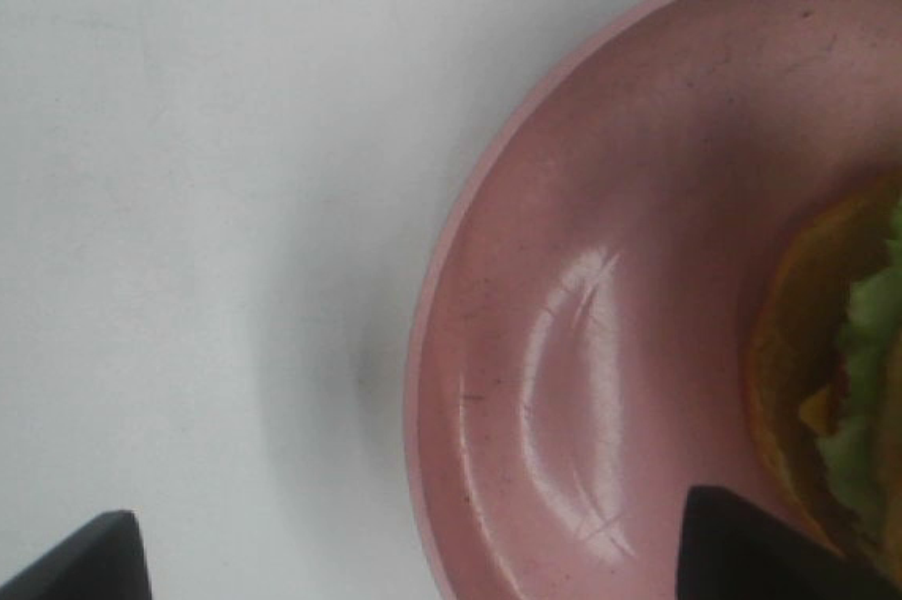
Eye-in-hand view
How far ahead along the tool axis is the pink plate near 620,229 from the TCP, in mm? Approx. 94mm.
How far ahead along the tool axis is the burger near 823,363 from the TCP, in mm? Approx. 72mm.
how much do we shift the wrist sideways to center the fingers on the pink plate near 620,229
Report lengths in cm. Estimate: 5.8cm right.
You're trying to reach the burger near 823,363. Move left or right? I'd say right.
